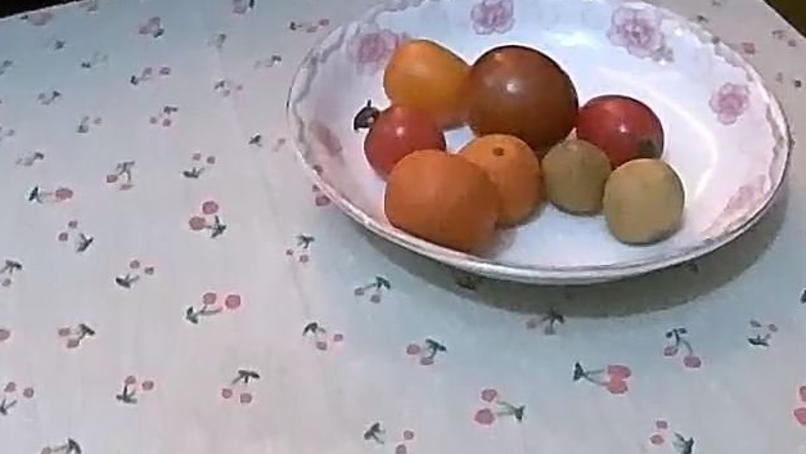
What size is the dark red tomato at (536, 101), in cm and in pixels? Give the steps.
Physical size ≈ 4.1 cm
Endpoints: (467, 77), (576, 116)
Apparent size = √((576 - 467)² + (116 - 77)²) = 116 px
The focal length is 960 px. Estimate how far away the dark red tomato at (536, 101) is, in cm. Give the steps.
Distance = focal length · physical size / apparent size = 960 · 4.1 / 116 = 33.9 cm
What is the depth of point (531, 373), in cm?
28.4
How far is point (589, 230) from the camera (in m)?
0.313
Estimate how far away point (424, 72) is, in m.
0.338
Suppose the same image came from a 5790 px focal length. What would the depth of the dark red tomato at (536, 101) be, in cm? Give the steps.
Distance = focal length · physical size / apparent size = 5790 · 4.1 / 116 = 204.6 cm
